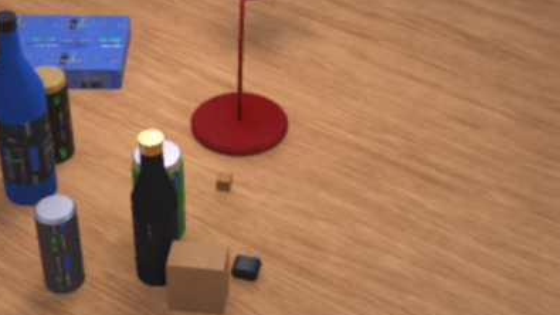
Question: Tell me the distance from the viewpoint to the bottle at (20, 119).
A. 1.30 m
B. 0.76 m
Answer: A

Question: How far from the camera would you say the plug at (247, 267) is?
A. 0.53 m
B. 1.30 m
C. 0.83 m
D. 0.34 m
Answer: B

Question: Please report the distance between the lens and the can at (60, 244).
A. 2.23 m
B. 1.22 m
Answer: B

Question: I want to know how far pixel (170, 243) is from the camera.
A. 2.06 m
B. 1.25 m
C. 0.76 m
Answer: B

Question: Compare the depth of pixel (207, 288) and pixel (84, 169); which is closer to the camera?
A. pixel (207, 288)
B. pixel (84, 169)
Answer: A

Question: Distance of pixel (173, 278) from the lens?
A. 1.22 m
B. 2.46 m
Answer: A

